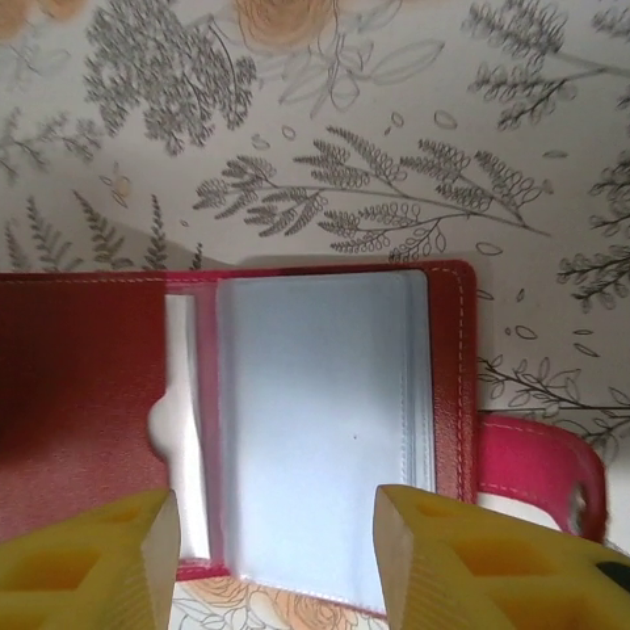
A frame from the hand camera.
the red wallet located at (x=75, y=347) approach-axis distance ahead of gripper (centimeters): 7.5
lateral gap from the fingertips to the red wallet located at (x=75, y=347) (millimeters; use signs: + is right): -63
